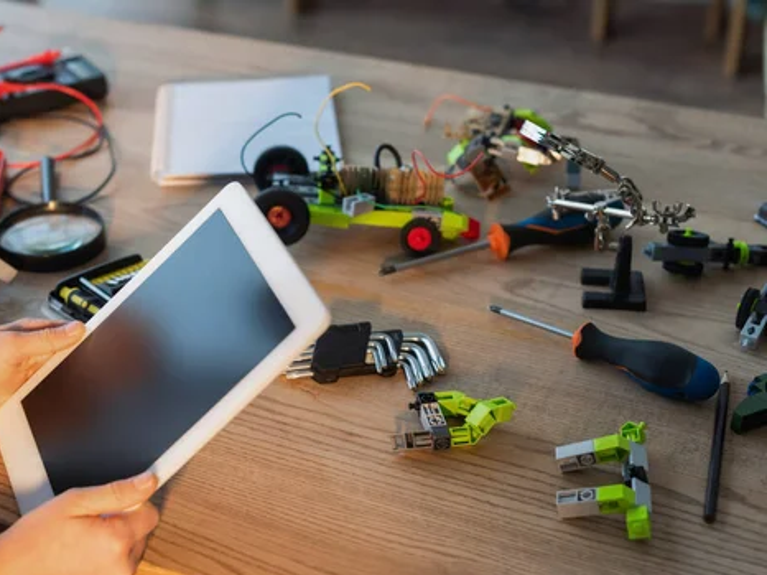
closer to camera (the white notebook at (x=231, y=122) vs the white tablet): The white tablet.
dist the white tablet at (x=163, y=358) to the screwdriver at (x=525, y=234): 14 inches.
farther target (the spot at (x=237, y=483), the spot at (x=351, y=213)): The spot at (x=351, y=213).
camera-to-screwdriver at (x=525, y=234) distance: 47 inches.
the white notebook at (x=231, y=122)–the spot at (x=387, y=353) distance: 14 inches.
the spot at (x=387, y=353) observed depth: 43 inches.
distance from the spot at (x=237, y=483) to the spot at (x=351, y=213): 11 inches.
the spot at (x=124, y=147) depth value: 53 inches.
